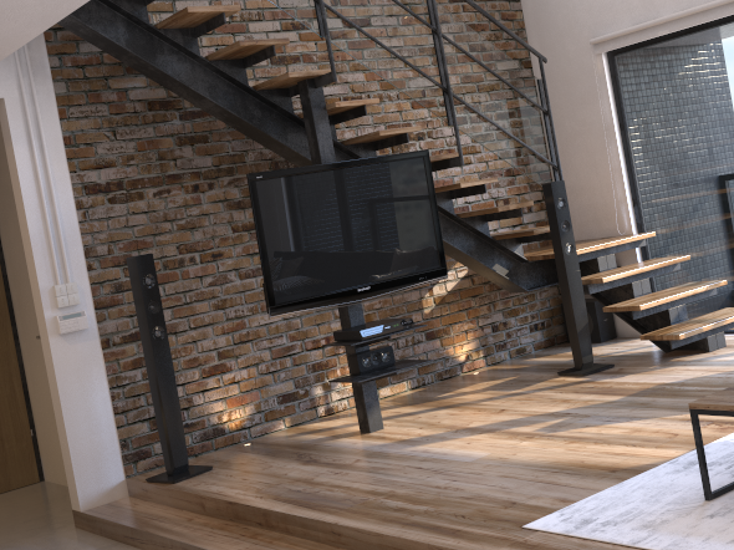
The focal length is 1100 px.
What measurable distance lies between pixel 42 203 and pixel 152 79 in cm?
89

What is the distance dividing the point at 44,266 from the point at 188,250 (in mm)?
848

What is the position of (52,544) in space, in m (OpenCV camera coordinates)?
(-1.63, 1.40, 5.92)

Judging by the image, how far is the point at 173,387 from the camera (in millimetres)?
6004

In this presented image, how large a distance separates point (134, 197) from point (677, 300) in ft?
11.2

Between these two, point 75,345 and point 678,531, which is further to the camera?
point 75,345

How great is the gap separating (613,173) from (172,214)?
3.18m

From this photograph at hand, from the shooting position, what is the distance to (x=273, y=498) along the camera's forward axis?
514 cm

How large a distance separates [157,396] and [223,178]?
1.44 m

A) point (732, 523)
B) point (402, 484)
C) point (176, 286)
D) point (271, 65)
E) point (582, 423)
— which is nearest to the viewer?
point (732, 523)

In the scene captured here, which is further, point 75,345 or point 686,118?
point 686,118

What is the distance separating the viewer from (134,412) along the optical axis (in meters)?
6.29

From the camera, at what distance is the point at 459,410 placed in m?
6.40

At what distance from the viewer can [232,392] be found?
664cm

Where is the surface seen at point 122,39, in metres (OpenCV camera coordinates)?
(-1.29, -1.25, 5.87)

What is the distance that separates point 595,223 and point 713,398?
4.27 meters

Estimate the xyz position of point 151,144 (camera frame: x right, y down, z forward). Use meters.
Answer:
(-1.24, -0.75, 6.43)

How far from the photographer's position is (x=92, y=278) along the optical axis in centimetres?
619

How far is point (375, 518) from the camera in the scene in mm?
4473

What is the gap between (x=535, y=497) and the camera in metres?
4.33

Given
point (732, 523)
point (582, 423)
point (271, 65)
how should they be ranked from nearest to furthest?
point (732, 523)
point (582, 423)
point (271, 65)

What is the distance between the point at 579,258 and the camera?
7227 millimetres

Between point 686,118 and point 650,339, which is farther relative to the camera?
point 686,118
